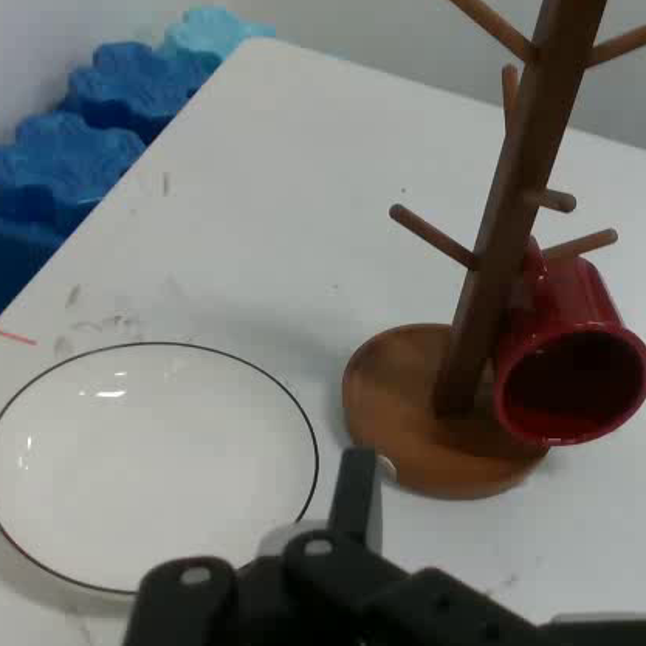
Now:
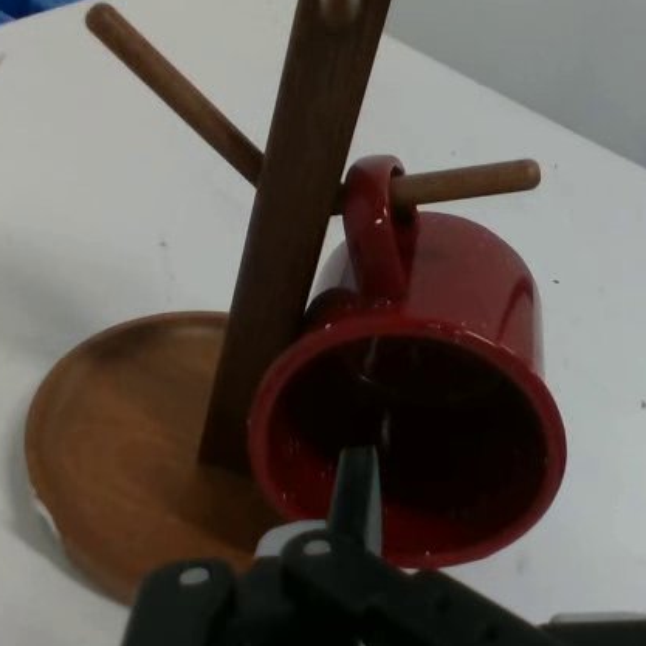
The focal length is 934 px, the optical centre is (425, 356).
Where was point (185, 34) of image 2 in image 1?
[263, 115]
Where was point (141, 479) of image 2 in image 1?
[413, 432]
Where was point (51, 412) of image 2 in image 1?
[355, 407]
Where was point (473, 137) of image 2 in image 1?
[478, 142]
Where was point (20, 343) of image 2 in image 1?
[299, 370]
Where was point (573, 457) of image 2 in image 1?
hidden
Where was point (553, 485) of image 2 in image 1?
out of view
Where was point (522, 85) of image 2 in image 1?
[462, 53]
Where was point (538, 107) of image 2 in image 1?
[478, 68]
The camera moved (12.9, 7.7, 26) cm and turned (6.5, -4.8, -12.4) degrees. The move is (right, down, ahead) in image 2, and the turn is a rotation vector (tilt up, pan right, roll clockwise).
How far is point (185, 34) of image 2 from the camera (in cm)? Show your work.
In image 1: (263, 115)
Lens distortion: small
Without the rotation = (263, 115) rotated by (-6.5, 4.8, 12.4) degrees = (387, 206)
Shift in x = 387 − 185 = 202 px
Pixels from centre = 387 − 425 = -38 px
Depth = (focal length × move right − pixels from centre × move ahead) / shift = (934 × 12.9 − (-38) × 26) / 202 = (12048.6 − (-988)) / 202 = 13036.6 / 202 = 64.5 cm
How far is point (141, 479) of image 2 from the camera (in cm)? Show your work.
In image 1: (413, 432)
Lens distortion: small
Without the rotation = (413, 432) rotated by (-6.5, 4.8, 12.4) degrees = (463, 544)
Shift in x = 463 − 141 = 322 px
Pixels from centre = 463 − 425 = 38 px
Depth = (focal length × move right − pixels from centre × move ahead) / shift = (934 × 12.9 − 38 × 26) / 322 = (12048.6 − 988) / 322 = 11060.6 / 322 = 34.3 cm
